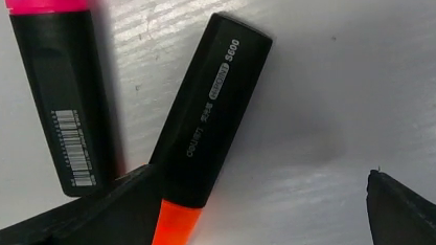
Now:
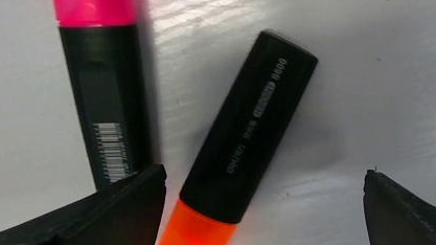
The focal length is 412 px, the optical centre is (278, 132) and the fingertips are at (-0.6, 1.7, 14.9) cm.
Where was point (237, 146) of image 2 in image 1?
[195, 129]
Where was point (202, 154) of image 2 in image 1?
[162, 139]
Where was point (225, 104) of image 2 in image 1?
[181, 88]
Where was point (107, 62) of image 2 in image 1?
[61, 48]
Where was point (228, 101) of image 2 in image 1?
[184, 85]
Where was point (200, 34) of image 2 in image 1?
[155, 19]
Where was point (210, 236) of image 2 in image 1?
[176, 221]
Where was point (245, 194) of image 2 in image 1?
[208, 178]
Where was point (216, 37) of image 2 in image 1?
[171, 21]
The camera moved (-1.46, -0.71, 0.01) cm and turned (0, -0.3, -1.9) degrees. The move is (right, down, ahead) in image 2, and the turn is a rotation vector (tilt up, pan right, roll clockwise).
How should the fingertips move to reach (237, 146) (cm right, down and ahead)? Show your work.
In image 1: (195, 129)
Lens distortion: small
Without the rotation = (195, 129) rotated by (0, 0.3, 1.9) degrees = (197, 126)
Shift in x = 197 - 237 = -40 px
Pixels from centre = 197 - 278 = -81 px
Depth = (focal length * move right - pixels from centre * move ahead) / shift = (412 * (-1.46) - (-81) * 0.01) / (-40) = (-601.52 - (-0.81)) / (-40) = -600.71 / (-40) = 15.0 cm
Right of the camera = (x - centre x) * depth / focal length = (237 - 278) * 15.0 / 412 = -1.5 cm
Down from the camera = (y - centre y) * depth / focal length = (146 - 132) * 15.0 / 412 = 0.5 cm
From the fingertips = (right, down, depth) - fingertips = (-1.5, 0.5, 15.0) - (-0.6, 1.7, 14.9) = (-0.9, -1.2, 0.1) cm
Is that point where the fingertips would close? maybe
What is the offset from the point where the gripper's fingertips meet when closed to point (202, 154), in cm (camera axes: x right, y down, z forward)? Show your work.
In image 1: (162, 139)
Lens distortion: small
Without the rotation = (162, 139) rotated by (0, 0.3, 1.9) degrees = (164, 135)
Shift in x = 164 - 202 = -38 px
Pixels from centre = 164 - 278 = -114 px
Depth = (focal length * move right - pixels from centre * move ahead) / shift = (412 * (-1.46) - (-114) * 0.01) / (-38) = (-601.52 - (-1.14)) / (-38) = -600.38 / (-38) = 15.8 cm
Right of the camera = (x - centre x) * depth / focal length = (202 - 278) * 15.8 / 412 = -2.9 cm
Down from the camera = (y - centre y) * depth / focal length = (154 - 132) * 15.8 / 412 = 0.8 cm
From the fingertips = (right, down, depth) - fingertips = (-2.9, 0.8, 15.8) - (-0.6, 1.7, 14.9) = (-2.3, -0.9, 0.9) cm
Is that point where the fingertips would close? maybe
